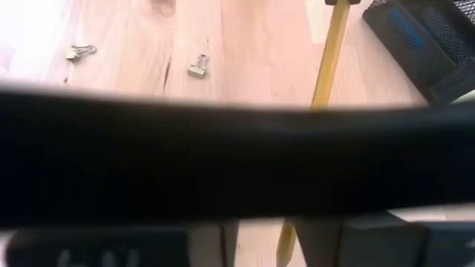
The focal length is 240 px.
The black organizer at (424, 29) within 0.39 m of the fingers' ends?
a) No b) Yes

b

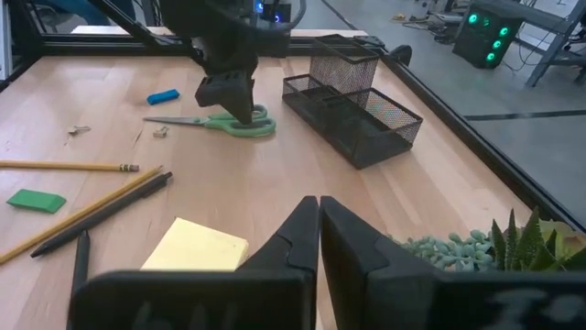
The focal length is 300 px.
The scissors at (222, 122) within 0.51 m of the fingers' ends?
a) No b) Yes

b

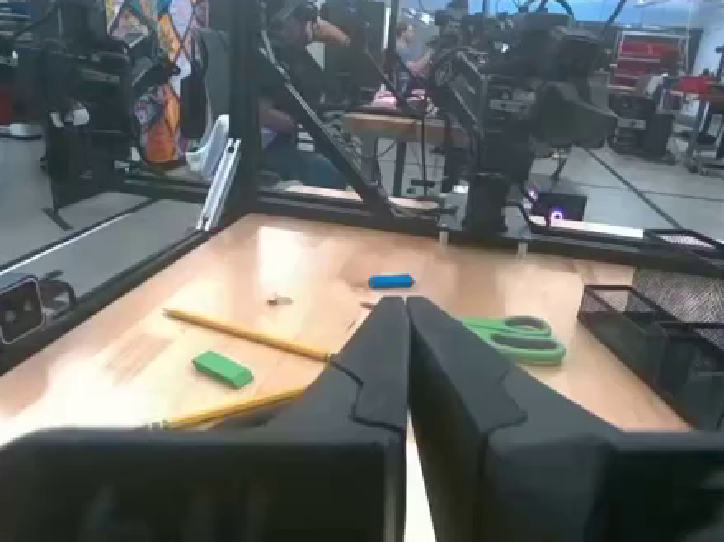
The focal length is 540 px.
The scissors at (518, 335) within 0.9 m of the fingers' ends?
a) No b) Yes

b

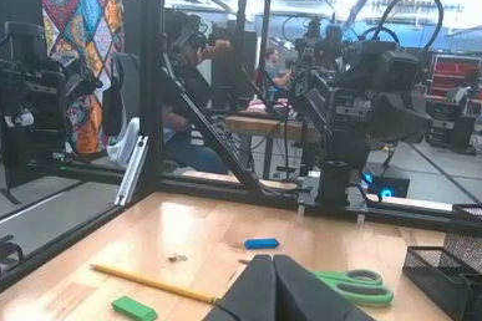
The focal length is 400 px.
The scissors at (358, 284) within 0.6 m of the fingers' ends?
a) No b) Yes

b

